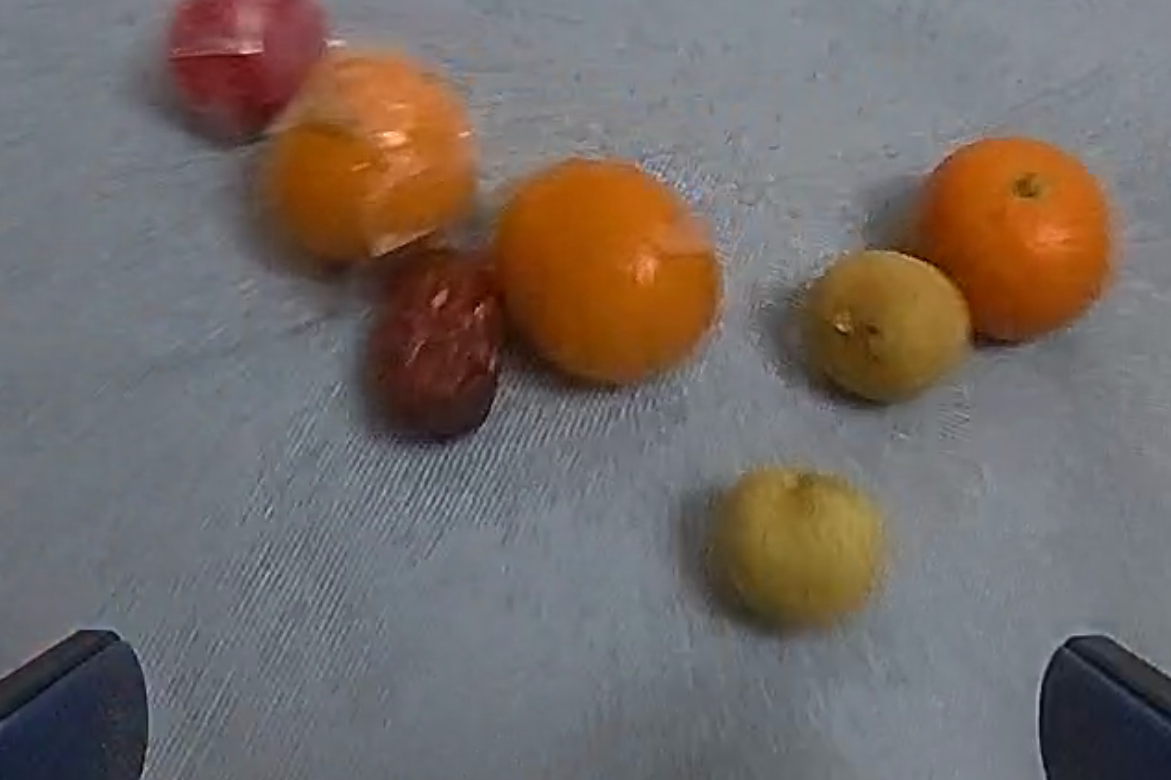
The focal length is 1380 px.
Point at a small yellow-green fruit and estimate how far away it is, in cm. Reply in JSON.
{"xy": [884, 319], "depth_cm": 22.4}
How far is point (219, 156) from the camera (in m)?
0.26
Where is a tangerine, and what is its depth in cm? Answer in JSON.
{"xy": [606, 260], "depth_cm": 21.9}
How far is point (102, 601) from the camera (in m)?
0.21
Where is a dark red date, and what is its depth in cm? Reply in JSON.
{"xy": [432, 352], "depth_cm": 22.4}
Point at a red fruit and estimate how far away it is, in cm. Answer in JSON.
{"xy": [247, 34], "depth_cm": 24.5}
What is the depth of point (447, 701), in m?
0.20
